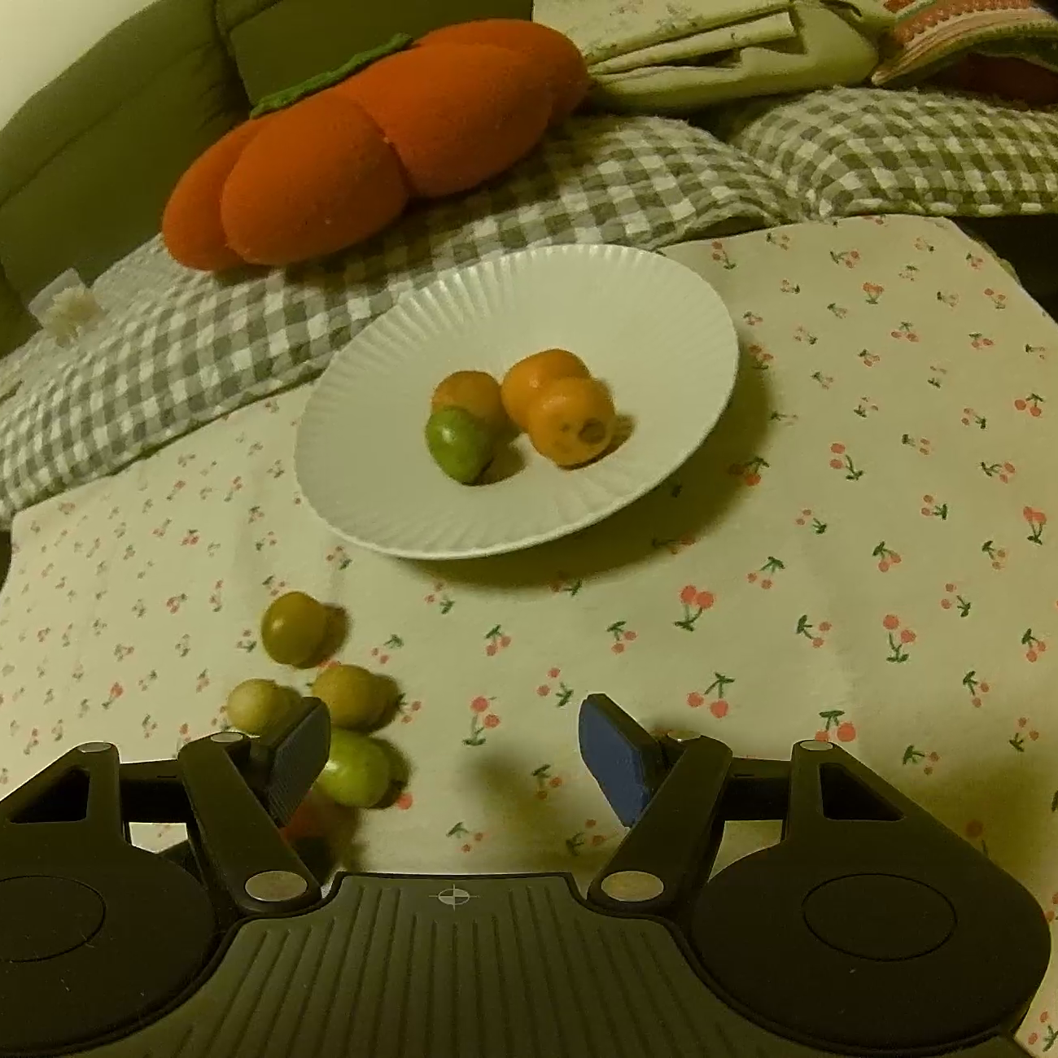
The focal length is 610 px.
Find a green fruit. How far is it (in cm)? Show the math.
Location: (461, 442)
Endpoints: (427, 423), (489, 464)
Size in pixels = √((489 - 427)² + (464 - 423)²) = 74 px
Actual size ≈ 3.2 cm
Distance from the camera = focal length × actual size / size in pixels = 610 × 3.2 / 74 = 26.4 cm
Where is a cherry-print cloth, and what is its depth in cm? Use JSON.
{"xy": [872, 563], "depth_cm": 18.4}
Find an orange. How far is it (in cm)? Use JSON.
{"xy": [547, 365], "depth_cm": 25.1}
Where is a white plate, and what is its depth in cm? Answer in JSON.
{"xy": [647, 325], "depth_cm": 26.6}
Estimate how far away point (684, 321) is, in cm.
24.7
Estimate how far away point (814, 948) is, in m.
0.042
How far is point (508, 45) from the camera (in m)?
0.301
